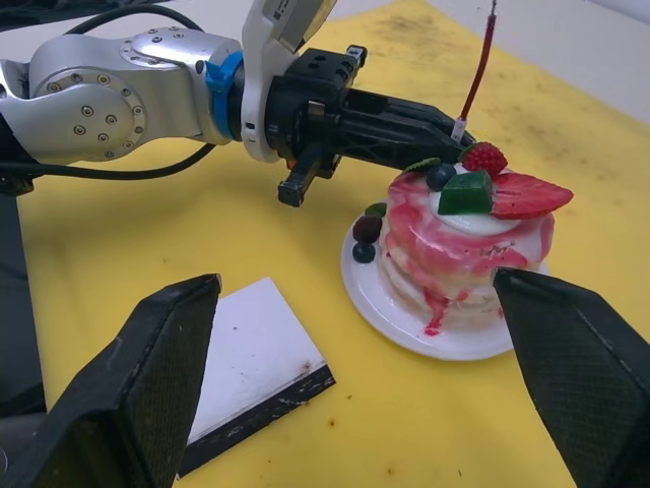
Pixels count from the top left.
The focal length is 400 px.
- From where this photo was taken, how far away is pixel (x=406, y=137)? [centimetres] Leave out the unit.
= 20.8
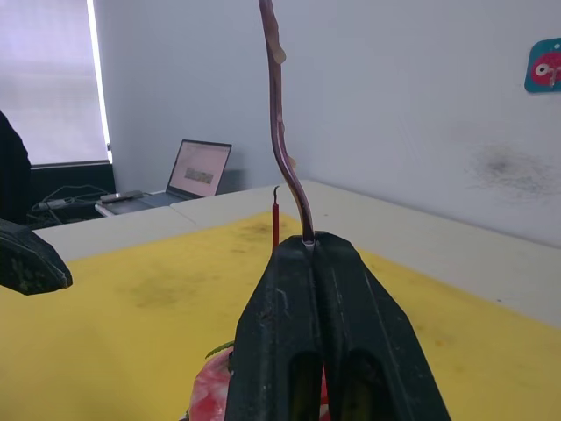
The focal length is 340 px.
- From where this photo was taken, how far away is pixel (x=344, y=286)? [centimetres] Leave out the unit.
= 7.1
